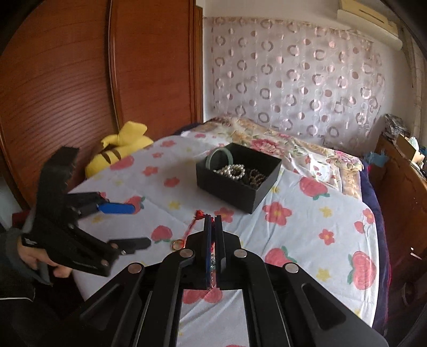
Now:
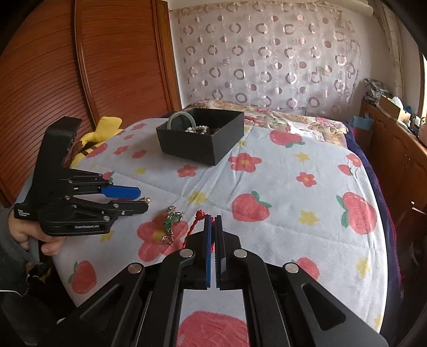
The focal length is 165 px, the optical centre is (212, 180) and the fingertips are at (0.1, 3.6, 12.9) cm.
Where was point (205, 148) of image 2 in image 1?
[245, 198]
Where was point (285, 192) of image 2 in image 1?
[308, 249]
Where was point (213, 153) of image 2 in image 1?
[253, 205]
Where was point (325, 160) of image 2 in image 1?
[344, 216]
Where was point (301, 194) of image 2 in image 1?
[321, 252]
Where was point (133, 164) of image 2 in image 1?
[165, 193]
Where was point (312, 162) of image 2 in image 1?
[333, 219]
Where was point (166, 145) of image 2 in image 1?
[204, 182]
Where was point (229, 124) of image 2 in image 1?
[270, 176]
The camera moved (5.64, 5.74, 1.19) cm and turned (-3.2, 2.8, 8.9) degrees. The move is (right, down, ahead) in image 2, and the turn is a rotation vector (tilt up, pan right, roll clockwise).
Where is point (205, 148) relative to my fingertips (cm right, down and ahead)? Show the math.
Same point in image 1: (245, 198)
Lens distortion: small
Without the rotation = (245, 198) rotated by (3.2, -2.8, -8.9) degrees = (238, 184)
Disparity in y = 184 − 148 = 36 px
Pixels from centre = 184 − 180 = 4 px
Depth = (focal length × move down − pixels from centre × move ahead) / disparity = (165 × 5.74 − 4 × 1.19) / 36 = (947.1 − 4.76) / 36 = 942.34 / 36 = 26.2 cm
Right of the camera ≈ -1.3 cm
Down from the camera ≈ -5.2 cm
Offset = (right, down, depth) − fingertips = (-1.3, -5.2, 26.2) − (0.1, 3.6, 12.9) = (-1.4, -8.8, 13.3) cm
Would the fingertips close on that exact spot? no
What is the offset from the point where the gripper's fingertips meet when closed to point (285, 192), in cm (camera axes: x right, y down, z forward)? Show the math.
Same point in image 1: (308, 249)
Lens distortion: too large to triangulate
Depth by eye ≈ 21.5 cm
Right of the camera ≈ 10.1 cm
Down from the camera ≈ 1.8 cm
Offset = (right, down, depth) − fingertips = (10.1, 1.8, 21.5) − (0.1, 3.6, 12.9) = (10.0, -1.8, 8.6) cm
Would the fingertips close on that exact spot? no
